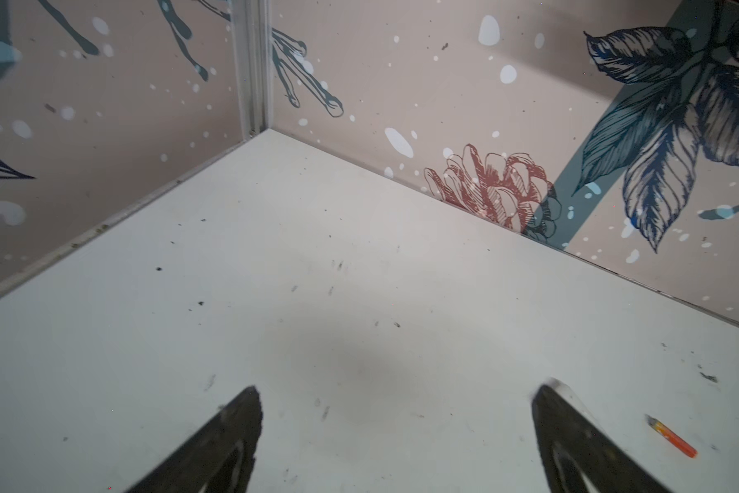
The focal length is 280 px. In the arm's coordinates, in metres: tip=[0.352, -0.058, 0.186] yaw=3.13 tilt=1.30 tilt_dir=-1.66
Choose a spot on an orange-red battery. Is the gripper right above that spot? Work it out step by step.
Orange-red battery: at (671, 437)
Spot straight below the gripper: (330, 488)
Error right in the image ≈ 0.375 m
Error up in the image ≈ 0.049 m
Image right, in the arm's axes = (cos(yaw), sin(yaw)) = (cos(3.13), sin(3.13)) = (-1.000, 0.012)
Image up, in the arm's axes = (-sin(yaw), cos(yaw)) = (-0.012, -1.000)
Move = error right × image right + error up × image up = 0.375 × (-1.000, 0.012) + 0.049 × (-0.012, -1.000) = (-0.376, -0.044) m
New position = tip + move = (0.352, -0.058) + (-0.376, -0.044) = (-0.024, -0.102) m
Distance to move = √((-0.376)² + (-0.044)²) = 0.379 m
Lined up (within 0.02 m)? 0.379 ≥ 0.02, so no
